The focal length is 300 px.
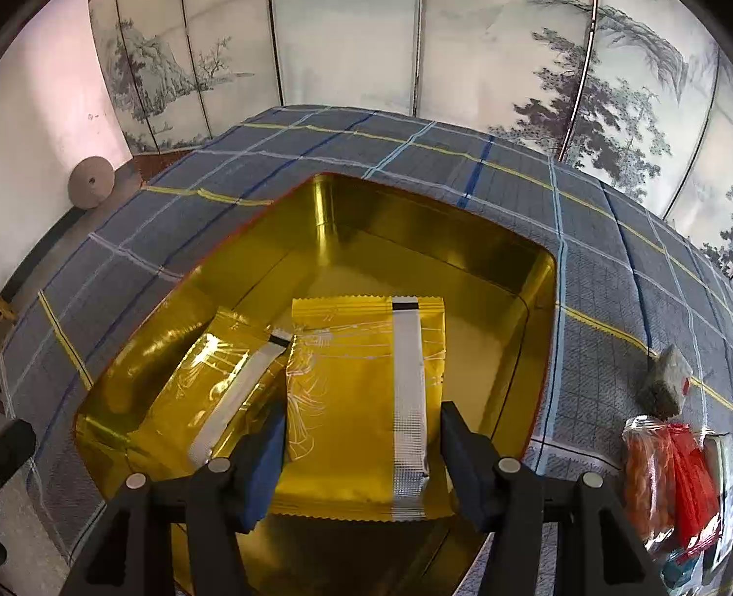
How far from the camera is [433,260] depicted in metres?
0.215

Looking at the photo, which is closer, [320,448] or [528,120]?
[320,448]

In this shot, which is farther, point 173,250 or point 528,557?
point 173,250

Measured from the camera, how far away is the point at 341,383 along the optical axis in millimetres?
113

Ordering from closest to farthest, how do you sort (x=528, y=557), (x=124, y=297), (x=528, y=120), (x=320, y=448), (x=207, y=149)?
(x=528, y=557) < (x=320, y=448) < (x=124, y=297) < (x=207, y=149) < (x=528, y=120)

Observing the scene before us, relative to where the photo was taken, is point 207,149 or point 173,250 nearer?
point 173,250

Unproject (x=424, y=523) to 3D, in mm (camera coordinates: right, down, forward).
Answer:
(28, 103, 108)

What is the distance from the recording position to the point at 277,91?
905 mm

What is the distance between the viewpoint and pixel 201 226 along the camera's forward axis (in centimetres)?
25.3

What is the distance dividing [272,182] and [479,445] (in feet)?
1.022

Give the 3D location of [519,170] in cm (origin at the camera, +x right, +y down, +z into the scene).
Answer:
(20.5, -17.6, 34.2)

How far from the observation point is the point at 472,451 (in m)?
0.077

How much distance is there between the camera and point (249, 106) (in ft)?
3.273

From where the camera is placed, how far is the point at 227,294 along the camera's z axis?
174 millimetres

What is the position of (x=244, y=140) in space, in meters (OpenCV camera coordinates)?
(-0.191, -0.257, 0.405)

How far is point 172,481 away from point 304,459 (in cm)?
4.8

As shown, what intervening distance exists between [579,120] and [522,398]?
0.929m

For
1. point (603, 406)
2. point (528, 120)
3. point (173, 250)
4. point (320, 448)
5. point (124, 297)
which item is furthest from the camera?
point (528, 120)

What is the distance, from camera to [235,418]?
0.117m

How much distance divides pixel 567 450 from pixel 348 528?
0.127 metres

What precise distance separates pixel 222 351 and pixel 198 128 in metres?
1.553

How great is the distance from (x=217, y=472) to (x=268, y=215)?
0.504ft

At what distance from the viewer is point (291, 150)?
35.8 centimetres
